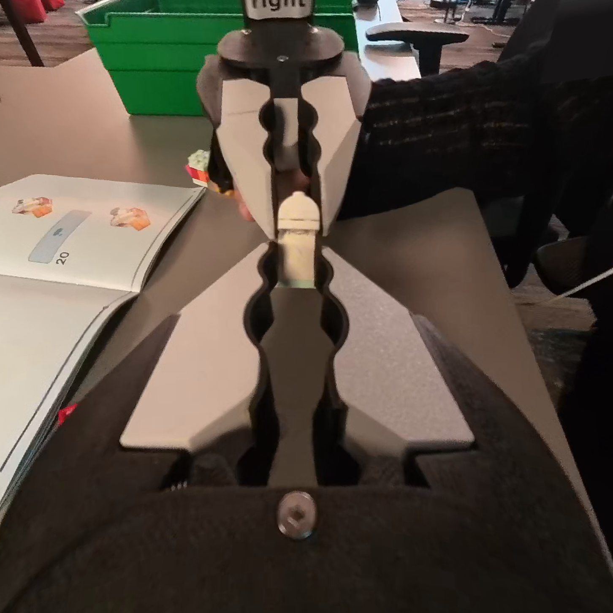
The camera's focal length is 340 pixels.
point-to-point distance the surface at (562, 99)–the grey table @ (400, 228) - 16.2 cm
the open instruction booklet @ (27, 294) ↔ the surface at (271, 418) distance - 17.6 cm
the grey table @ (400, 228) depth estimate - 26.6 cm
